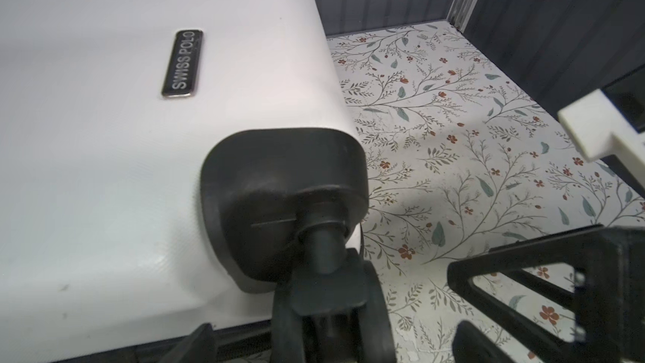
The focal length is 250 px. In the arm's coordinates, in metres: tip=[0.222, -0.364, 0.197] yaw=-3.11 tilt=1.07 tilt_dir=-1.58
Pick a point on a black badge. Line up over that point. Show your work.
Black badge: pixel (182, 64)
Spot straight below the gripper: (331, 339)
Gap right in the picture ~ -0.077 m
Gap up in the picture ~ 0.110 m
Picture right, in the arm's axes = (cos(yaw), sin(yaw)) = (cos(-3.11), sin(-3.11)) = (-1.000, -0.032)
Picture up, in the arm's axes = (-sin(yaw), cos(yaw)) = (0.032, -1.000)
Move = gap right * picture right + gap up * picture up = -0.077 * (-1.000, -0.032) + 0.110 * (0.032, -1.000) = (0.081, -0.108) m
Goal = tip + move = (0.222, -0.364) + (0.081, -0.108) = (0.303, -0.472) m
Length of the move = sqrt(0.081**2 + (-0.108)**2) = 0.135 m
Lined up before moving (within 0.02 m)? 0.135 >= 0.02, so no
